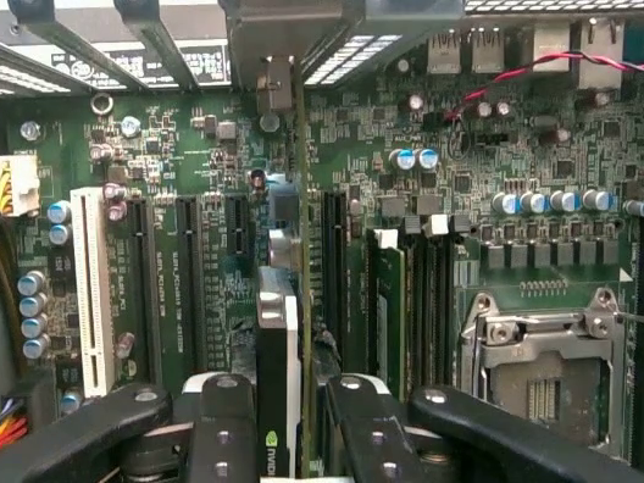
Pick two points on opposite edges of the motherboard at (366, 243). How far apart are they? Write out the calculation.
Actual size: about 26.6 cm
Opposite edges: (34, 216), (634, 266)
Apparent size = sqrt((634 - 34)^2 + (266 - 216)^2) = 602 px
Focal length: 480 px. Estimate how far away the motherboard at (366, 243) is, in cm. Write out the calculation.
Depth = focal length * actual size / apparent size = 480 * 26.6 / 602 = 21.2 cm
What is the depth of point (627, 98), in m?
0.21
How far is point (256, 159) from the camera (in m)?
0.20
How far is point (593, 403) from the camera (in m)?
0.22
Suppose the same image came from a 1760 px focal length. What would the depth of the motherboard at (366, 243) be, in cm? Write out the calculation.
Depth = focal length * actual size / apparent size = 1760 * 26.6 / 602 = 77.8 cm
